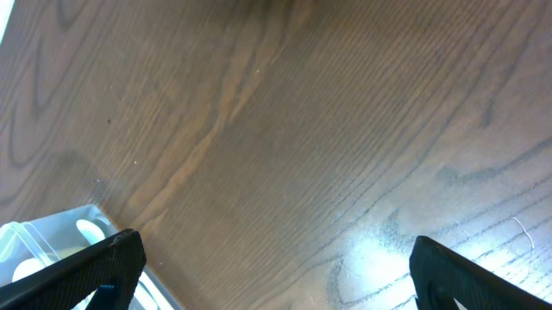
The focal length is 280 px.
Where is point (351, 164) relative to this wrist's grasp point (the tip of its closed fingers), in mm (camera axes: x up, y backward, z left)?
(24, -172, -74)

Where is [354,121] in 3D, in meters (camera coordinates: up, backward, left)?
(0.030, -0.258, -0.075)

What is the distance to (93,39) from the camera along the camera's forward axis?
0.343m

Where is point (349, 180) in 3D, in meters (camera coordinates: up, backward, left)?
(-0.026, -0.269, -0.073)

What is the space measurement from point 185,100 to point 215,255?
18.6 cm

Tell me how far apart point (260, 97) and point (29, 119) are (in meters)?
0.365

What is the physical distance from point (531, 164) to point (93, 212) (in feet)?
1.605

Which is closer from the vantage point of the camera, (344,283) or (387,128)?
(387,128)

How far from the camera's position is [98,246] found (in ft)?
0.261

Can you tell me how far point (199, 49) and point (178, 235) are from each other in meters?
0.223

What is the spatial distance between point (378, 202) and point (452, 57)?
0.456 feet

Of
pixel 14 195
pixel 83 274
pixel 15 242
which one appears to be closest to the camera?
pixel 83 274

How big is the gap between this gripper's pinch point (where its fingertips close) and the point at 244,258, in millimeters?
247

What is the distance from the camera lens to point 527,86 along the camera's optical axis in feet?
0.698

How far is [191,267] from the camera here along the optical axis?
351 millimetres

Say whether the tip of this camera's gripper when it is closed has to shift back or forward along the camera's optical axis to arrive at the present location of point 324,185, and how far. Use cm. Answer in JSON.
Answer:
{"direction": "forward", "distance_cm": 18.3}

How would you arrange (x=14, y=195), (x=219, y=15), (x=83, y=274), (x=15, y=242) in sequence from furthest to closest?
(x=14, y=195) → (x=15, y=242) → (x=219, y=15) → (x=83, y=274)

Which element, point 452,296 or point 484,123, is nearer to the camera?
point 452,296

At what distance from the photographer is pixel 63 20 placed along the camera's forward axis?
0.354m

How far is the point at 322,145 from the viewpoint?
0.272m

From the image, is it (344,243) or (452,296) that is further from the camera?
(344,243)

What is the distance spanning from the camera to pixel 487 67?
21.9 centimetres

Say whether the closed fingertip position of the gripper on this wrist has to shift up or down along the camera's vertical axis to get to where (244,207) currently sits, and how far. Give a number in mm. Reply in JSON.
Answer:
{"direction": "down", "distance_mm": 24}

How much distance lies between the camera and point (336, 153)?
0.269 metres

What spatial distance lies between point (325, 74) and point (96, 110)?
297 mm

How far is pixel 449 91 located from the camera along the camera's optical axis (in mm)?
230

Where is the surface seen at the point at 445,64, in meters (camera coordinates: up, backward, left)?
(0.074, -0.228, -0.141)
